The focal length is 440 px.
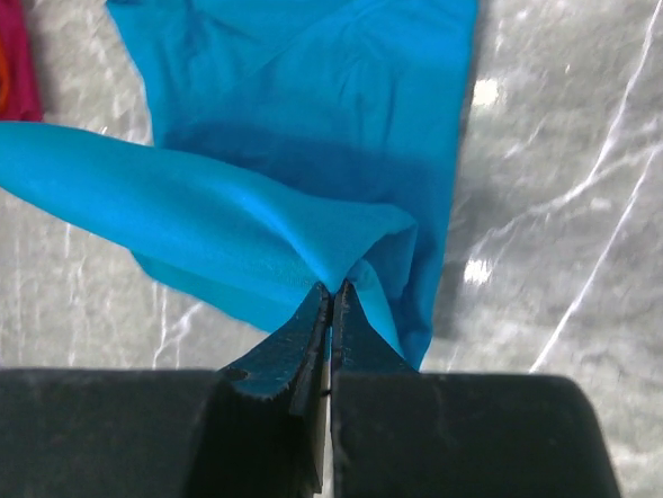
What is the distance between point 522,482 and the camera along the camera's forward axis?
0.029m

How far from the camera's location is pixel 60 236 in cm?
46.4

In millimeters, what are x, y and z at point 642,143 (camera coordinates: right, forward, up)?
(144, 195, 49)

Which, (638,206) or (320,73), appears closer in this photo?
(638,206)

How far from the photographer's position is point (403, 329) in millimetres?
269

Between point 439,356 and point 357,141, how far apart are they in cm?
14.4

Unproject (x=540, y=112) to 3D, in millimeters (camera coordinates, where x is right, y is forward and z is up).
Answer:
(104, 213, 68)

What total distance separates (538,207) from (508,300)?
5.6cm

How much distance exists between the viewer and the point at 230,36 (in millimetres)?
287

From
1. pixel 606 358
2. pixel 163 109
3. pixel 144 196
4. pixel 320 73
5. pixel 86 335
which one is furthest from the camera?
pixel 86 335

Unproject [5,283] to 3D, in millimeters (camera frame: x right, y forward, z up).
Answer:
(-401, 556, -42)

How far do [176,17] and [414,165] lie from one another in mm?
196

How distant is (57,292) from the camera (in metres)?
0.499

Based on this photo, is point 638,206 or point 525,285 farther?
point 525,285

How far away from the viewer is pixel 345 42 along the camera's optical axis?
0.815 ft

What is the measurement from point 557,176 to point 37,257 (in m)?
0.523

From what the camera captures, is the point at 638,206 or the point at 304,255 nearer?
the point at 304,255

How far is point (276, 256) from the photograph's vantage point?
16.4cm

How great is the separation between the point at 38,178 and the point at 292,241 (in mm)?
121

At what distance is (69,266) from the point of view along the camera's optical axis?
0.472 metres

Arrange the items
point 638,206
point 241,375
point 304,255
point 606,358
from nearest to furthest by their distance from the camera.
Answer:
point 241,375 < point 304,255 < point 638,206 < point 606,358

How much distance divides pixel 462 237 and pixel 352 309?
155mm

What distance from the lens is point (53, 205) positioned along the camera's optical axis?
0.196m
